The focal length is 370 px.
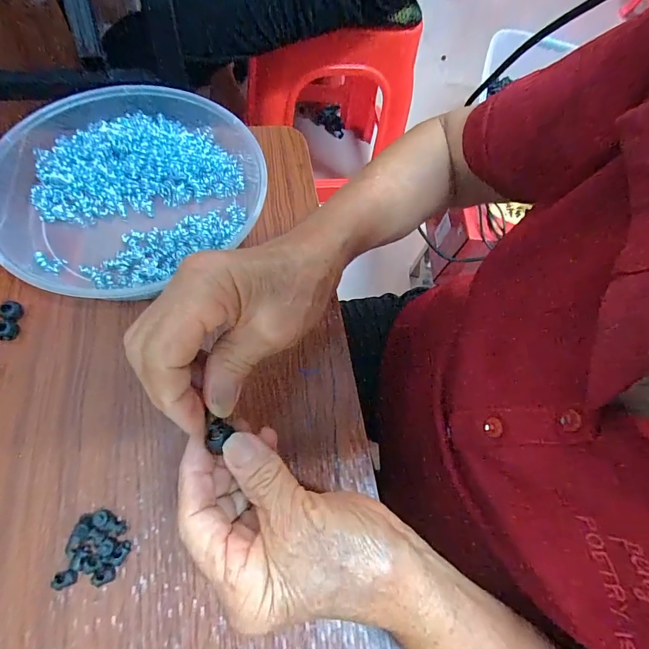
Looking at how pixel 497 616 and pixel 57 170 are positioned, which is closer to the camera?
pixel 497 616

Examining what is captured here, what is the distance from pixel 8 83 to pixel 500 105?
0.585m

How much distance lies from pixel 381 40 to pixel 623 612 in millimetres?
807

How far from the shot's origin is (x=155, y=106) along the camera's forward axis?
0.347 metres

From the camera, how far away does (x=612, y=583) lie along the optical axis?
0.189 metres

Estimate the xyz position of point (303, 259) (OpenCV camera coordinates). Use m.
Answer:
(-0.011, -0.033, 0.183)

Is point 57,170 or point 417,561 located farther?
point 57,170

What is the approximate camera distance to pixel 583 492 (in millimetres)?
202

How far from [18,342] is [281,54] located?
0.619 m

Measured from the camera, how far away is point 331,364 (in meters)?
0.297

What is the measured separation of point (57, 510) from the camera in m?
0.241

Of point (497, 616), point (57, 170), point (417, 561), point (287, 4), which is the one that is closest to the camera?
point (417, 561)

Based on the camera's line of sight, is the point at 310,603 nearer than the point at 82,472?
Yes

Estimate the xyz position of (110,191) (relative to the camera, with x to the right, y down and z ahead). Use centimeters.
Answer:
(-19.7, -12.3, 32.4)

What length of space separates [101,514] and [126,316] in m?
0.138

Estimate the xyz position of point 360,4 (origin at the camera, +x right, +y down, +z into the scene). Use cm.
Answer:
(5.6, -50.5, 56.1)

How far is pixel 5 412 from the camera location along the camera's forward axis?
0.258 m

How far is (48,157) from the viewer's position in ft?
1.050

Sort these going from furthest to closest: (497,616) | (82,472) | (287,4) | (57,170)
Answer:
(287,4), (57,170), (82,472), (497,616)

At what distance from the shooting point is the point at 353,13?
1.874 feet

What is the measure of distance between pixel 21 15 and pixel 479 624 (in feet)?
2.345

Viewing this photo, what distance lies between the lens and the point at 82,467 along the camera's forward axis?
0.253m

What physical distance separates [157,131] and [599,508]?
1.382 ft
